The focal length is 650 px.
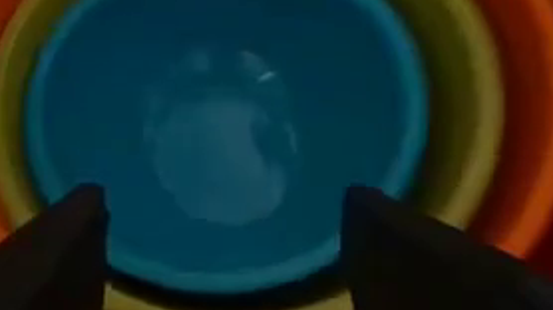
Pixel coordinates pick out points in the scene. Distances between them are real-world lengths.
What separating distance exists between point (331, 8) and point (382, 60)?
0.104 feet

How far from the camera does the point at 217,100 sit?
30.0 cm

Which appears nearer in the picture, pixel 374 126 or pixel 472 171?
pixel 472 171

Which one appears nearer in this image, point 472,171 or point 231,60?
point 472,171

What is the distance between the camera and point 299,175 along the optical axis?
28.5 cm

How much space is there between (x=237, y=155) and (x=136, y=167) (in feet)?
0.151

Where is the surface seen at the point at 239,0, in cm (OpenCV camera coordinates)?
(-1.7, -6.8, 28.3)

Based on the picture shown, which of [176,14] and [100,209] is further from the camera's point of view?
[176,14]

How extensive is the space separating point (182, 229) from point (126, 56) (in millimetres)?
80

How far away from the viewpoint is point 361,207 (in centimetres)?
10.2

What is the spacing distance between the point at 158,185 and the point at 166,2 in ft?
0.265

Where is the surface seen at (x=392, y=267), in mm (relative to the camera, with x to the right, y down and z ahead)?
(15, 15, 92)

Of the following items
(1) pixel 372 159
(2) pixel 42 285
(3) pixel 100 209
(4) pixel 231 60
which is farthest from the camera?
(4) pixel 231 60

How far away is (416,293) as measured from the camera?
8.6 cm

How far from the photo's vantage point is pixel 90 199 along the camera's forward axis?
3.74 inches

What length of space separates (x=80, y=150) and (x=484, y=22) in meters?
0.166

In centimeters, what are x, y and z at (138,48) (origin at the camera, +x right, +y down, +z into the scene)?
(-6.2, -4.8, 28.1)

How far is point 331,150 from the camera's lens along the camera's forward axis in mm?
278

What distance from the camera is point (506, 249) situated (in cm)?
21.4

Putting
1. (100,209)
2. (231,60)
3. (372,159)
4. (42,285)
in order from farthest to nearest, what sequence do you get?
(231,60) > (372,159) > (100,209) > (42,285)

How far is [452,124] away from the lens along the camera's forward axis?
0.248 metres

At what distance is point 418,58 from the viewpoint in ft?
0.863
